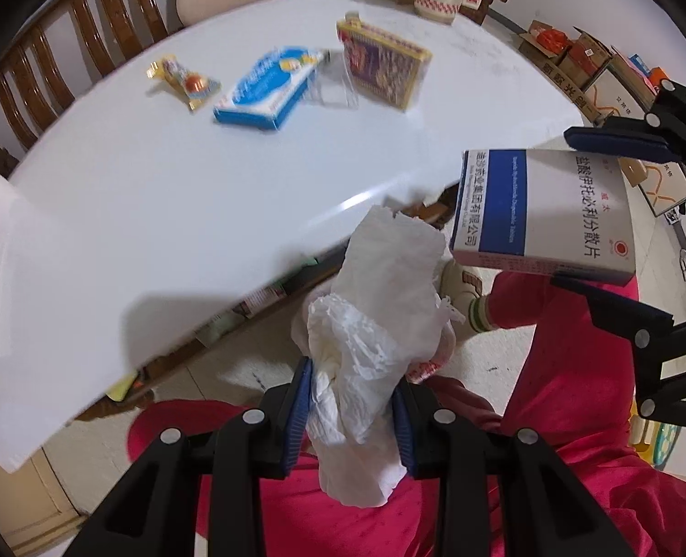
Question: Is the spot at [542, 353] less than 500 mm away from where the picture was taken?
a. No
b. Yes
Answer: b. Yes

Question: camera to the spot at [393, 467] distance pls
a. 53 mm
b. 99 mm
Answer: b. 99 mm

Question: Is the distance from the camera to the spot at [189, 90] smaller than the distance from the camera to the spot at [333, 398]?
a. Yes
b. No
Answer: b. No

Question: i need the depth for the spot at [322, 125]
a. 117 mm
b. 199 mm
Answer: b. 199 mm

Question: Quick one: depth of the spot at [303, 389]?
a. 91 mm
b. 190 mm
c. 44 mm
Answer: a. 91 mm

